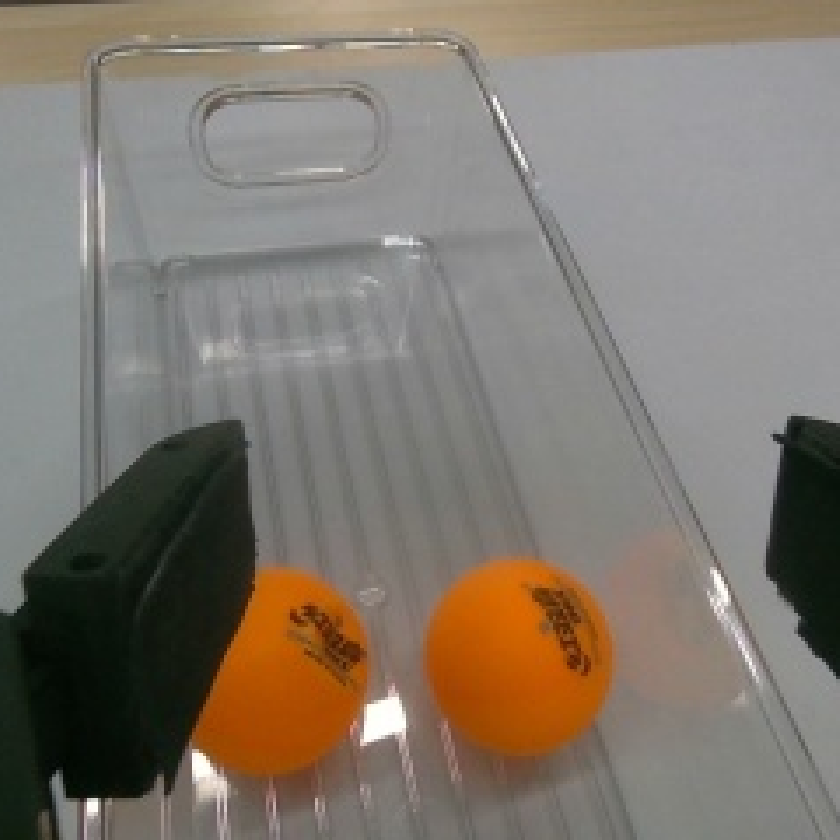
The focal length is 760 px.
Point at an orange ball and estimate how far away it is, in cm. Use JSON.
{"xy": [516, 631], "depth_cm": 14.9}
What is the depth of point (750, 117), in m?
0.329
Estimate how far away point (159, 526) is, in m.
0.074
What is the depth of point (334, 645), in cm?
14.6
